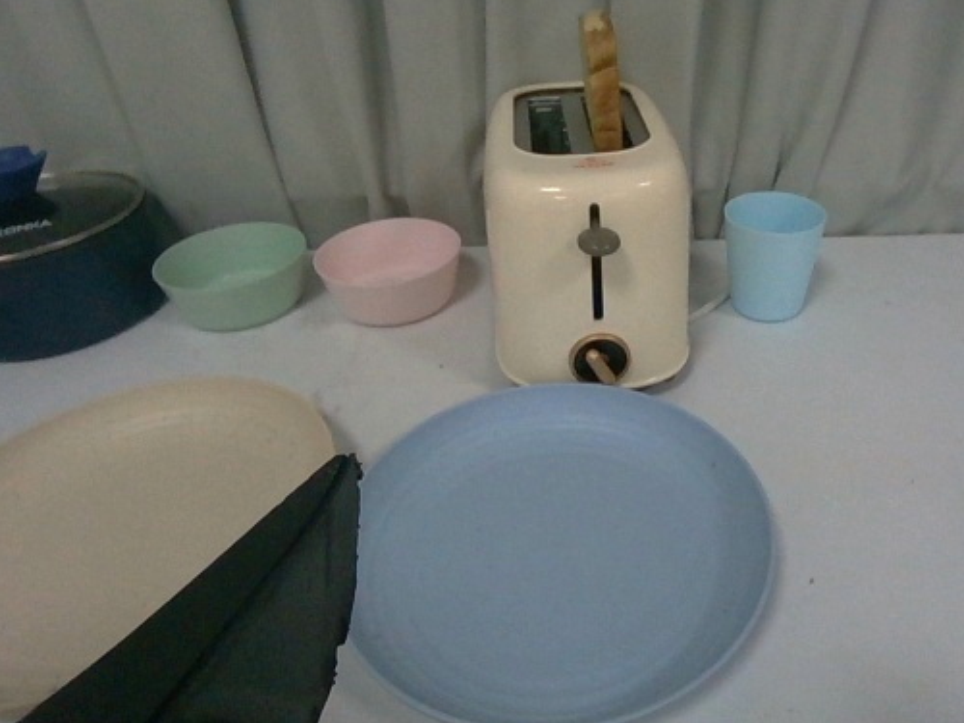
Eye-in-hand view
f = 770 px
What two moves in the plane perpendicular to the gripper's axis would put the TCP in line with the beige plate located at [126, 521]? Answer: Left: 26.4 cm, down: 26.0 cm
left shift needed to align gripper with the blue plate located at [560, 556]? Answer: Yes
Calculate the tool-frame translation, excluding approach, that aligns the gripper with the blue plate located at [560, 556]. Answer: Left: 1.9 cm, down: 25.5 cm
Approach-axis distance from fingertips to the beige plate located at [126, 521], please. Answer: Around 22.9 cm
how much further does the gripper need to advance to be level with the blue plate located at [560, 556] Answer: Around 20.3 cm
